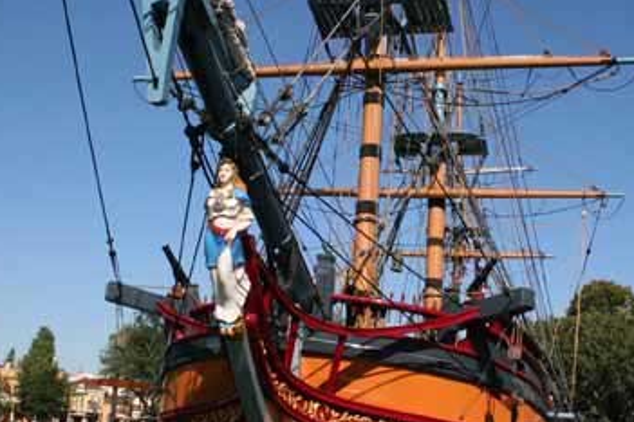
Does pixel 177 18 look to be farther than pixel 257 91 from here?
No

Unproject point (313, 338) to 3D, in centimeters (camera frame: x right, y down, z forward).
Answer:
(-5, 172, 1371)

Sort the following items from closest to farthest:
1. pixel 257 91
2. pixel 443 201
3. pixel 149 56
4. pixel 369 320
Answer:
1. pixel 149 56
2. pixel 257 91
3. pixel 369 320
4. pixel 443 201

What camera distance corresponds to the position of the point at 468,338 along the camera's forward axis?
1447 cm

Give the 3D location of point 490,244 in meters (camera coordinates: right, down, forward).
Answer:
(3.05, 0.59, 17.73)

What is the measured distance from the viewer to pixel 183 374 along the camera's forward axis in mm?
14918

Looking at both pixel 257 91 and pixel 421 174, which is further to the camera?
pixel 421 174

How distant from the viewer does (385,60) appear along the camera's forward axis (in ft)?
60.9

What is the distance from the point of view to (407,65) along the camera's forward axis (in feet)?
64.8

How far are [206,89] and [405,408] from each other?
506 cm

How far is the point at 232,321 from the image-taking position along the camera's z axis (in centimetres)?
1130

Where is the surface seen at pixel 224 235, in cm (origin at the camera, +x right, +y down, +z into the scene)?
(-98, 26, 1078)

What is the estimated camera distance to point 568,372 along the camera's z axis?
50681 millimetres

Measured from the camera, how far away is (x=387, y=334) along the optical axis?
13.7m

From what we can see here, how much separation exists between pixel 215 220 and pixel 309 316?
2790 mm

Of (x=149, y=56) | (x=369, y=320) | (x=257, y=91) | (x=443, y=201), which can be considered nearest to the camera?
(x=149, y=56)

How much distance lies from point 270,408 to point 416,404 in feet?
6.95

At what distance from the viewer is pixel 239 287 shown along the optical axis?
11.8 metres

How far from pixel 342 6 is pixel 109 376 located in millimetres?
60748

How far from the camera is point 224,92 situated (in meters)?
11.9

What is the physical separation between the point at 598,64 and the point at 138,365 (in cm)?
5751

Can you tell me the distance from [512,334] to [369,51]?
629cm

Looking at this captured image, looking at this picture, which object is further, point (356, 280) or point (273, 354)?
point (356, 280)
